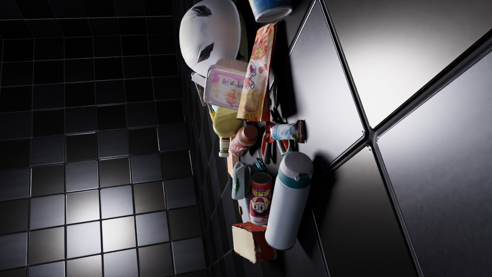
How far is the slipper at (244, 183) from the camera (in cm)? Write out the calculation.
Opposite edges: (248, 163), (236, 200)
Actual span across the view ~ 10.5 cm
Apparent span = sqrt((248 - 236)**2 + (200 - 163)**2) = 39 px
Focal length ~ 350 px
Depth = focal length * actual span / apparent span = 350 * 10.5 / 39 = 94.2 cm
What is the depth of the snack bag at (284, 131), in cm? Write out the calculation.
Opposite edges: (269, 131), (305, 131)
Actual span across the view ~ 7.1 cm
Apparent span = 305 - 269 = 36 px
Depth = focal length * actual span / apparent span = 350 * 7.1 / 36 = 69.0 cm
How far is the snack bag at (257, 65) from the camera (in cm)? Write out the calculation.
Opposite edges: (268, 23), (249, 120)
Actual span across the view ~ 21.4 cm
Apparent span = sqrt((268 - 249)**2 + (120 - 23)**2) = 99 px
Depth = focal length * actual span / apparent span = 350 * 21.4 / 99 = 75.7 cm
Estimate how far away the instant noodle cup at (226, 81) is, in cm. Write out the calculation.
Opposite edges: (229, 58), (218, 106)
Actual span across the view ~ 13.1 cm
Apparent span = sqrt((229 - 218)**2 + (106 - 58)**2) = 49 px
Depth = focal length * actual span / apparent span = 350 * 13.1 / 49 = 93.6 cm
